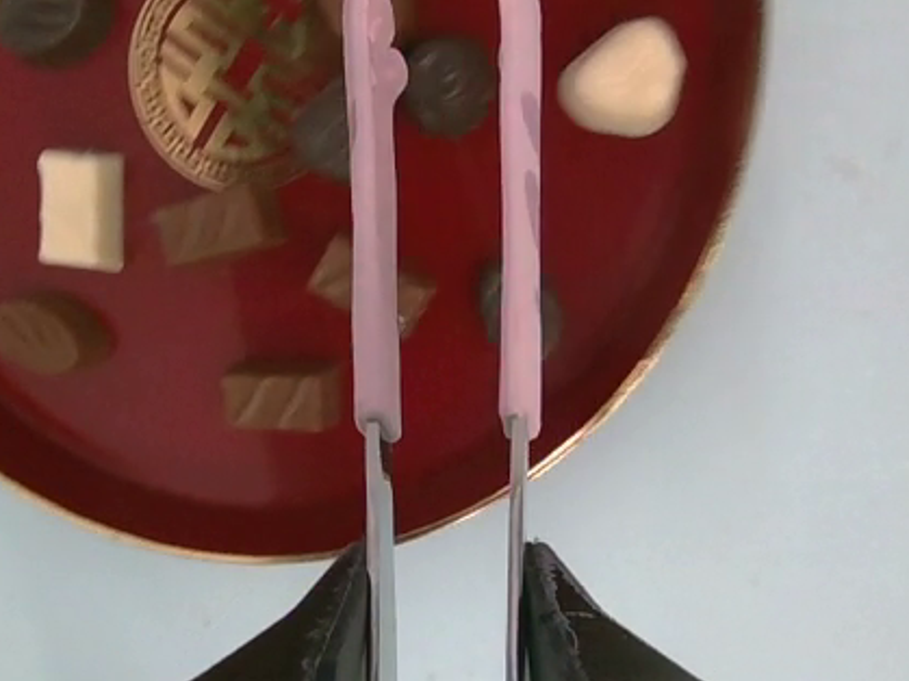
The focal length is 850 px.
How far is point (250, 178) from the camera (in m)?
0.26
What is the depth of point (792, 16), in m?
0.24
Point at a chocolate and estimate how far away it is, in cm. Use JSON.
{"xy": [55, 11], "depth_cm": 24.5}
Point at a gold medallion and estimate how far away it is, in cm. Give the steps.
Location: (233, 46)
Endpoints: (132, 34), (311, 93)
Size in the image = √((311 − 132)² + (93 − 34)²) = 188 px
Real size ≈ 5.9 cm
Depth = focal length × real size ÷ size in the image = 850 × 5.9 ÷ 188 = 26.7 cm
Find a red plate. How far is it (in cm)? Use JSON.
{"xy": [129, 445], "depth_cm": 29.7}
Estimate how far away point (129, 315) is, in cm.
28.5
